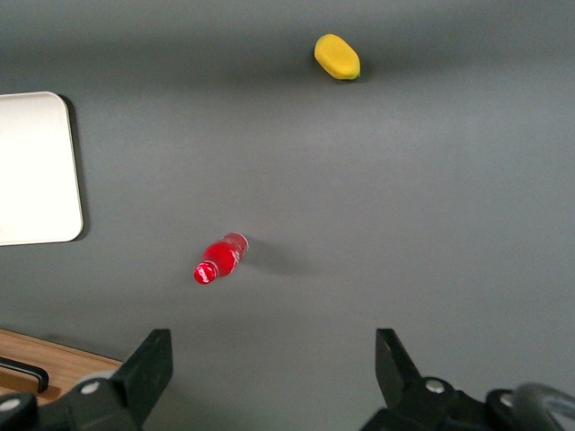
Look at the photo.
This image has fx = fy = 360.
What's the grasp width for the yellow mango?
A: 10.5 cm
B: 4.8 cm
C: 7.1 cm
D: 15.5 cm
B
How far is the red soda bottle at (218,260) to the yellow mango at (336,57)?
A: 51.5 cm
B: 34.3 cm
B
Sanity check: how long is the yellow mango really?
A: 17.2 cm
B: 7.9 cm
B
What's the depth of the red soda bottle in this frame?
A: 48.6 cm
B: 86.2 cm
A
